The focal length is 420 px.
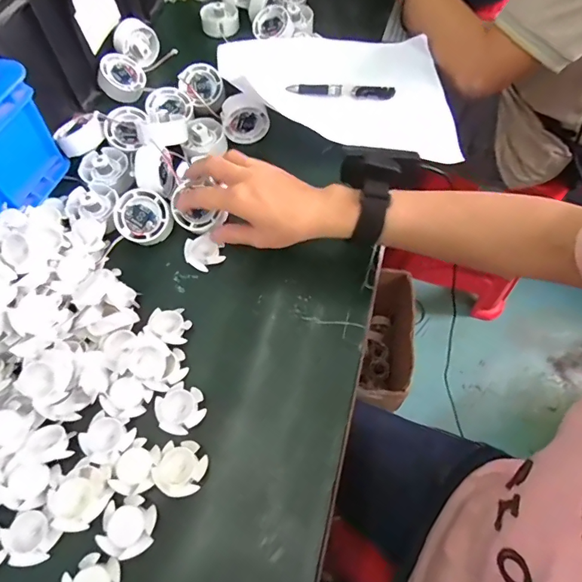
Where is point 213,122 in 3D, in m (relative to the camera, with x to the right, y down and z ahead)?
(-0.092, -0.202, 0.505)

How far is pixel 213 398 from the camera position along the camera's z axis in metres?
0.366

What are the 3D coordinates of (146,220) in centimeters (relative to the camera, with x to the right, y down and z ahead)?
(-14.8, -7.2, 43.2)

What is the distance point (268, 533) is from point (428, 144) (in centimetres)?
46.7

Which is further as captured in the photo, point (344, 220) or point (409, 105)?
point (409, 105)

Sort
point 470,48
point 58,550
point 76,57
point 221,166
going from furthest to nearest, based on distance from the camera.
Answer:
point 470,48 → point 76,57 → point 221,166 → point 58,550

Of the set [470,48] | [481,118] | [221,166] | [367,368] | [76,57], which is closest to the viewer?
[221,166]

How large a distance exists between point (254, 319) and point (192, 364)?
0.228 feet

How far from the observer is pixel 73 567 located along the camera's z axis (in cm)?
30.4

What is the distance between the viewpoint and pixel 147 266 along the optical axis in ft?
1.420

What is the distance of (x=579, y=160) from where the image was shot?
74.1 cm

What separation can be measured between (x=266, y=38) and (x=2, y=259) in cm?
44.4

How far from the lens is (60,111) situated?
1.681ft

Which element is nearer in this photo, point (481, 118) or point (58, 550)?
point (58, 550)

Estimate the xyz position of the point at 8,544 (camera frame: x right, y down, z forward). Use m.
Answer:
(-0.208, 0.186, 0.311)

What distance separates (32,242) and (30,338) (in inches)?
3.54

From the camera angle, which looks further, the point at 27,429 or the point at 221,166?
the point at 221,166

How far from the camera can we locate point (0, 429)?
0.335 meters

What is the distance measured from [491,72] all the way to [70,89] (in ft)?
1.737

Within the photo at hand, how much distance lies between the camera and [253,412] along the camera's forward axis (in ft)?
1.190

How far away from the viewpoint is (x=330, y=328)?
39.6 cm

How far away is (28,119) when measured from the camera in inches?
17.41

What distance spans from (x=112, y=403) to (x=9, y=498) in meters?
0.095
